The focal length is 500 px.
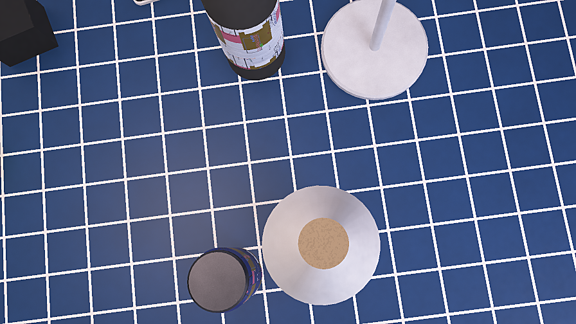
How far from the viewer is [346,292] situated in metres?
0.354

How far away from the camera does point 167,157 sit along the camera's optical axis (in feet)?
2.052

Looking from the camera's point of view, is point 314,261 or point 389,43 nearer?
point 314,261

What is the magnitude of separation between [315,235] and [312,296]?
0.255ft

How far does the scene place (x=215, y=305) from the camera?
0.471 m

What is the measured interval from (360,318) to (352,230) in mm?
291

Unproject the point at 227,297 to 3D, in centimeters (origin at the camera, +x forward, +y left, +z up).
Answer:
(47.1, 5.7, -12.9)

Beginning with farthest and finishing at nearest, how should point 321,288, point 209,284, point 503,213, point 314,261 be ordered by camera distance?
1. point 503,213
2. point 209,284
3. point 321,288
4. point 314,261

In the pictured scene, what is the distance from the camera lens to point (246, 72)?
24.04 inches

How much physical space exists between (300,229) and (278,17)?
0.930 ft

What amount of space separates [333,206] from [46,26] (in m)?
0.501

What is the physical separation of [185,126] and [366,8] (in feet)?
0.902

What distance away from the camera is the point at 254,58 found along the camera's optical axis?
1.850ft

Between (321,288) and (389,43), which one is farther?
(389,43)

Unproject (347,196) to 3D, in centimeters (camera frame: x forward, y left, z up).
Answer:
(36.8, -4.4, -2.5)

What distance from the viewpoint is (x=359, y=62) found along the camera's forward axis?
0.621 metres

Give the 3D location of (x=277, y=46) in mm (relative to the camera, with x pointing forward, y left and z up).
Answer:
(574, 12, 133)

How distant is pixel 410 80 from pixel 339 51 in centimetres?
9.5

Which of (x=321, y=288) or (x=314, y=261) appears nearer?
(x=314, y=261)

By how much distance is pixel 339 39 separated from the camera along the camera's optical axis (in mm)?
627

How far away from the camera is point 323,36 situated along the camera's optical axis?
0.631m

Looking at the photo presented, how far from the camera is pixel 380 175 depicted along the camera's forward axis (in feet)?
2.001

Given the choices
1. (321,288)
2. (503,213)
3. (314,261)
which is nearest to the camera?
(314,261)
